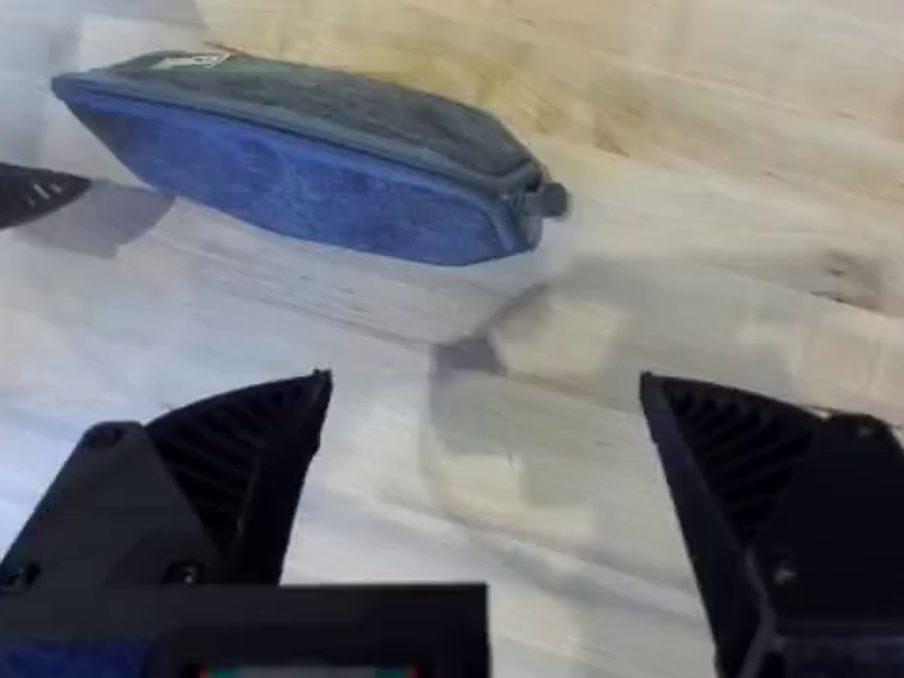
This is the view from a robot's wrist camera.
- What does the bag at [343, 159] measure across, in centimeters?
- The bag at [343, 159]: about 8.6 cm.
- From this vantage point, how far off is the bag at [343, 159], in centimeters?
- Roughly 31.3 cm from the viewpoint.
